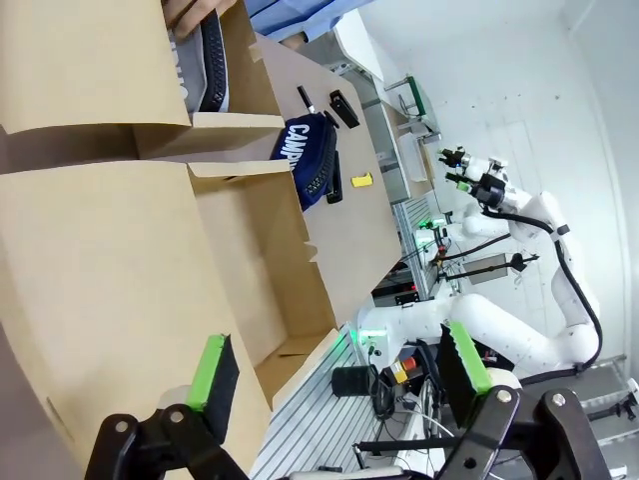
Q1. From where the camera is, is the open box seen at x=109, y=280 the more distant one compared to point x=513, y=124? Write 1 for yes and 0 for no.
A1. 0

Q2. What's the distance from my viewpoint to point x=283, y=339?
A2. 0.51 m

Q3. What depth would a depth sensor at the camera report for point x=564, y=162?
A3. 2.59 m

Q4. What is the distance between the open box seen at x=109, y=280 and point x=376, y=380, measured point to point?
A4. 0.90 m

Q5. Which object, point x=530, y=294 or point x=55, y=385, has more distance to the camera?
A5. point x=530, y=294

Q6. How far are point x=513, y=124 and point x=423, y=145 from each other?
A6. 1.09 m

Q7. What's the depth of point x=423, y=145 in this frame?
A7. 2.37 m

